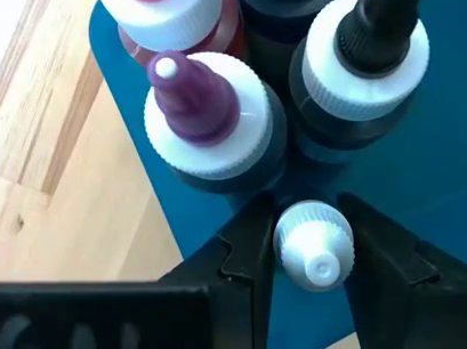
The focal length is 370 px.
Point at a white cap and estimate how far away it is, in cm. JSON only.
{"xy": [313, 234], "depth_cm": 7.8}
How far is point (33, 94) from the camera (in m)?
0.179
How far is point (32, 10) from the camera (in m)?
0.186
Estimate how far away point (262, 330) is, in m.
0.077
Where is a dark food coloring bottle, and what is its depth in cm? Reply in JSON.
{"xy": [361, 56], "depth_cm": 7.7}
